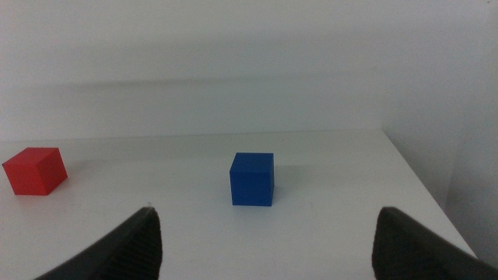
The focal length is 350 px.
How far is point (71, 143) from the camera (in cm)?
65.3
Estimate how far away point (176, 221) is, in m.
0.427
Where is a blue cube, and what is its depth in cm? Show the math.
Location: (251, 170)
Endpoints: (251, 153), (251, 204)
Span in the image = 204 - 153 = 51 px
Real span ~ 6.6 cm
Depth = focal length * real span / span in the image = 350 * 6.6 / 51 = 45.3 cm
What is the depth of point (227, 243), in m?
0.386
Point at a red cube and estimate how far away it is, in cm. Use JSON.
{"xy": [35, 170], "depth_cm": 48.4}
